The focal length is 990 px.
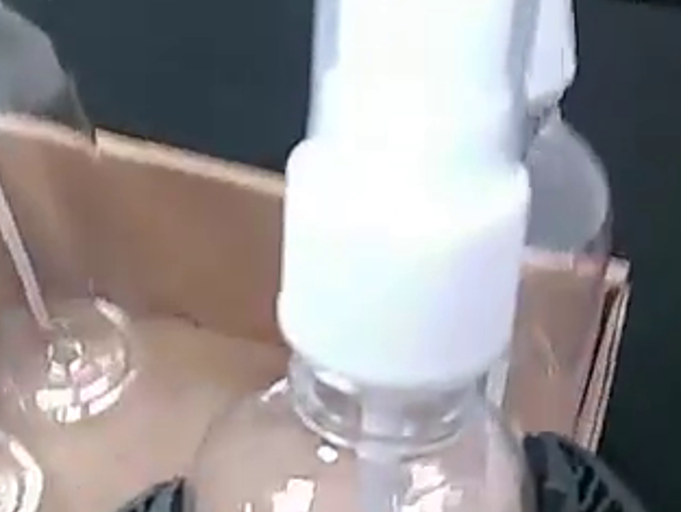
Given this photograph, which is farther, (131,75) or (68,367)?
(131,75)

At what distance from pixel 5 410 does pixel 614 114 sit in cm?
20.6

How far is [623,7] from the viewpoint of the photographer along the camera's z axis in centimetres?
36.7

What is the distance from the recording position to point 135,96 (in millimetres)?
334

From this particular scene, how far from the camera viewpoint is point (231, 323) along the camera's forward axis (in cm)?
25.0

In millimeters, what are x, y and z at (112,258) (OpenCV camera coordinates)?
(-55, 1, 243)

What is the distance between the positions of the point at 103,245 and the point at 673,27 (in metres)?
0.225

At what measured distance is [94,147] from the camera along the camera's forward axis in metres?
0.220

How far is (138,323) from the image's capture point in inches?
10.07

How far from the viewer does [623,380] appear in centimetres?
24.2

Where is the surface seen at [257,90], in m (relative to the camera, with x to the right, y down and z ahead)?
(-0.027, -0.054, 0.336)

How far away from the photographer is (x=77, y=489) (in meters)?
0.224

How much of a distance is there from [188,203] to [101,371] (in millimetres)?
49

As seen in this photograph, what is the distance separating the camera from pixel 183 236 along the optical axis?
23.2 centimetres

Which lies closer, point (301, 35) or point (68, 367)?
point (68, 367)

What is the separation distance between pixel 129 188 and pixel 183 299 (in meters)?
0.036
